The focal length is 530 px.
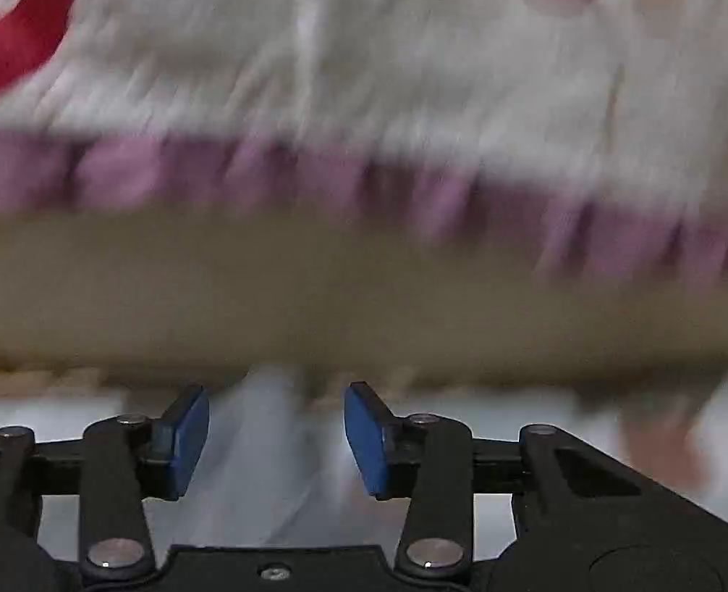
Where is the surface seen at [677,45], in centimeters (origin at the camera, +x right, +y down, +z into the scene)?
(16.3, -12.0, 21.6)

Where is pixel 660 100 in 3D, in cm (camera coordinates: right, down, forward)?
(15.3, -9.4, 22.9)

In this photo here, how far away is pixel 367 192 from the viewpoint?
12.06 inches

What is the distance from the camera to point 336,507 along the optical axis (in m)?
0.308

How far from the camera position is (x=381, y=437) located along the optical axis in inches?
3.90

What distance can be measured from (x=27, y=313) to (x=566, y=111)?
437 millimetres

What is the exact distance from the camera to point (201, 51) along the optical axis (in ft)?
0.871

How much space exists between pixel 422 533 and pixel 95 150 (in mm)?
294

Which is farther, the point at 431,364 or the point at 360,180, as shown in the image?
the point at 431,364

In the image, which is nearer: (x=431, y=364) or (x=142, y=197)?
(x=142, y=197)

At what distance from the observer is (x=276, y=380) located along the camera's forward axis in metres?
0.402

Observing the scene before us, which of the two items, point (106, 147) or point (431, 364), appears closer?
point (106, 147)

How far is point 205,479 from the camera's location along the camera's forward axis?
0.329m

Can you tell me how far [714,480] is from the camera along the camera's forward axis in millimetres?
289

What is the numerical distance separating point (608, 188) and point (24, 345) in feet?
1.572

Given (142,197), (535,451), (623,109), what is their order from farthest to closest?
1. (142,197)
2. (623,109)
3. (535,451)

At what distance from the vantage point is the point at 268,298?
0.371 metres

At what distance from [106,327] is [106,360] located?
0.126ft

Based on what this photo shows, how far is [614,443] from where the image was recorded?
330 millimetres

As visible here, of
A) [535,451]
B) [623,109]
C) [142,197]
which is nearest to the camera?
[535,451]

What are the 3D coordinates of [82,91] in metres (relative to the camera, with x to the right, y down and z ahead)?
(-0.160, -0.119, 0.266)

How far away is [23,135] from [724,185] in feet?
1.312

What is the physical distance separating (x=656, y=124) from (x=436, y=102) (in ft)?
0.385
